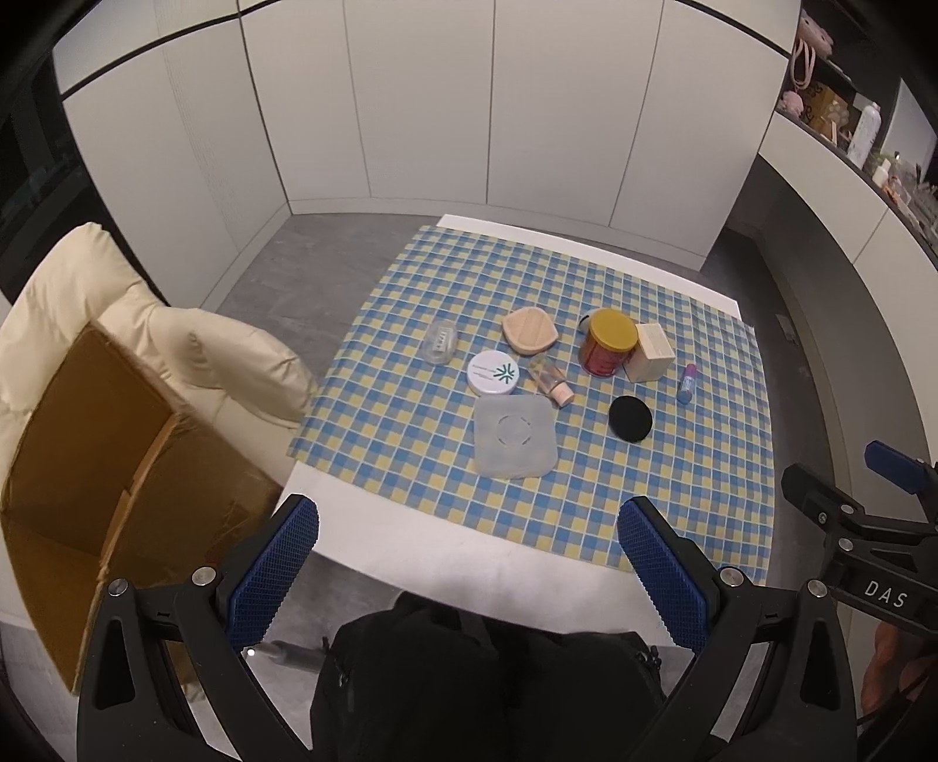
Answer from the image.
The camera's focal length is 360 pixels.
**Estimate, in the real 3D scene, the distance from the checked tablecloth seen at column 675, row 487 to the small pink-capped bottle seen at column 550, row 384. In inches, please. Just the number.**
7.2

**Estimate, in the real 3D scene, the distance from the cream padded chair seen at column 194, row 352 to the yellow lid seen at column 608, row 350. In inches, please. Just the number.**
20.0

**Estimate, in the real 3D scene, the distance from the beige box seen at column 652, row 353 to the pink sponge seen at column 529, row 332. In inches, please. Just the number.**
5.7

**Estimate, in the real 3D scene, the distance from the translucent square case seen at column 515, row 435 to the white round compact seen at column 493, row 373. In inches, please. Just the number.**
3.2

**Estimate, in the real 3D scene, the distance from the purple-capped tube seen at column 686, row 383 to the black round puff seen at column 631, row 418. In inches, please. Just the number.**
3.8

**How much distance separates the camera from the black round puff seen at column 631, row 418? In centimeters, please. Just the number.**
37.0

